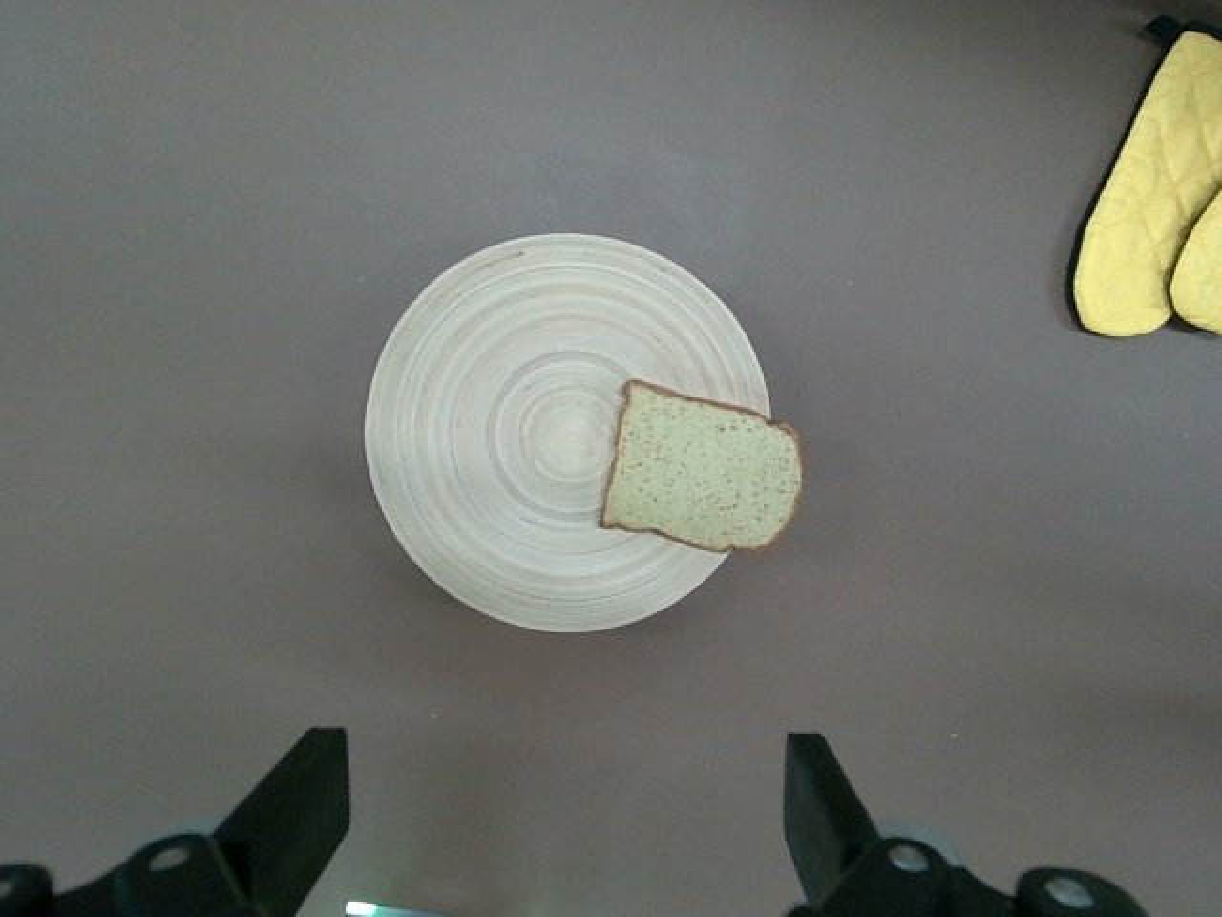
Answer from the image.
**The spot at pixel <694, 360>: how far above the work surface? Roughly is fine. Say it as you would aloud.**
Two centimetres.

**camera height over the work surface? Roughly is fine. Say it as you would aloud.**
Fifty-eight centimetres.

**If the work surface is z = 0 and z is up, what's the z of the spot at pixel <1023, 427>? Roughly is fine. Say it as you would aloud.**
Zero centimetres.

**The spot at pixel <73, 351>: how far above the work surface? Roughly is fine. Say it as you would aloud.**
Zero centimetres.

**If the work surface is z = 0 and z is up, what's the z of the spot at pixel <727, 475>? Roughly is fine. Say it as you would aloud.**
Five centimetres.

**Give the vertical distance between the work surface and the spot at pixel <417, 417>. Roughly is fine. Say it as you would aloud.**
Two centimetres.

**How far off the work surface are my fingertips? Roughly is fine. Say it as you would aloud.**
Forty-three centimetres.

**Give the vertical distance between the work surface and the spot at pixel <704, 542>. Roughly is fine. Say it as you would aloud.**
Five centimetres.

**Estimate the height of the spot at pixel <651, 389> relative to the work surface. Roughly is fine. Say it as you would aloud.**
Three centimetres.

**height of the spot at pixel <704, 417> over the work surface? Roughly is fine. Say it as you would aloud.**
Four centimetres.

